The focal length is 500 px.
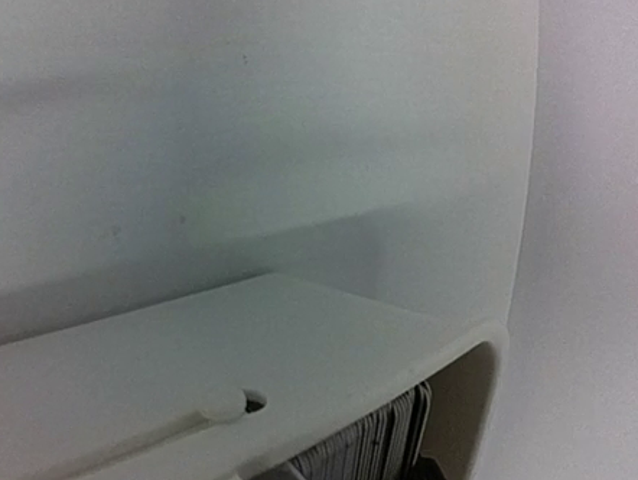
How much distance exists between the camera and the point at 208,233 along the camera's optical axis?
0.372 ft

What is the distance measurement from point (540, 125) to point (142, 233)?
21.7 centimetres

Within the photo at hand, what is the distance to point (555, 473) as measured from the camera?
286mm

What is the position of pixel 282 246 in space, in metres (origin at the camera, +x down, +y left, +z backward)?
(0.002, 0.010, -0.130)

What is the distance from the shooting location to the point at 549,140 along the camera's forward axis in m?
0.250

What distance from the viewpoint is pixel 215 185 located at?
4.40 inches

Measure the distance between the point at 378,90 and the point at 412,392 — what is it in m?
0.094

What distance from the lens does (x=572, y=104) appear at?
0.239 meters

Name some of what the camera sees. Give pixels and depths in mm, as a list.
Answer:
- white tray (132, 401): 66 mm

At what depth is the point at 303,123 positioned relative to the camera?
126mm

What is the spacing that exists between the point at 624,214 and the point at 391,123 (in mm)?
162

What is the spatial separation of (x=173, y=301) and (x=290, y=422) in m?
0.053

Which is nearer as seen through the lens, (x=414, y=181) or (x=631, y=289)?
(x=414, y=181)

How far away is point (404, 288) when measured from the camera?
0.178 m

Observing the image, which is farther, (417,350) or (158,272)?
(158,272)

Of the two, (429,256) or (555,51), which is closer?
(429,256)

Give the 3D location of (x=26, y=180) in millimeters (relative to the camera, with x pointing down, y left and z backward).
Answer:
(-11, 54, -81)

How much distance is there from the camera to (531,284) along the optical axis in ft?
0.920
